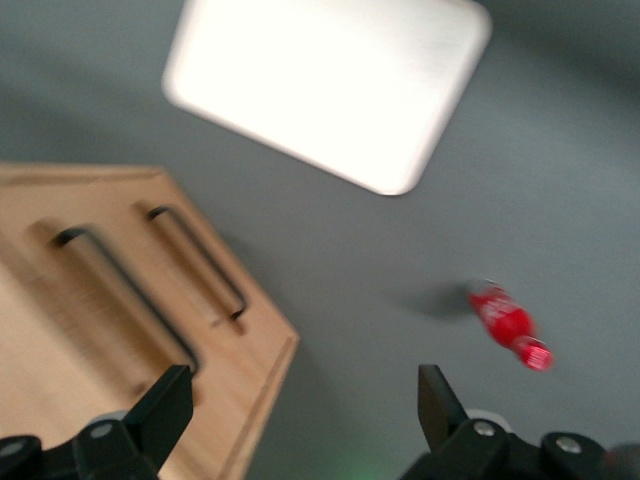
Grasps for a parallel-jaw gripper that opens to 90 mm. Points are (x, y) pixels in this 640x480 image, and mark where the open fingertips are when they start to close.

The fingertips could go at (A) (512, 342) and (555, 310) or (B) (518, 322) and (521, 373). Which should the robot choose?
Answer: B

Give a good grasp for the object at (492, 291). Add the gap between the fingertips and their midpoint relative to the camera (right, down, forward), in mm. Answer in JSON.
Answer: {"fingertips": [[502, 359], [546, 329]], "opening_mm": 58, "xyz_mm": [224, 117, 428]}

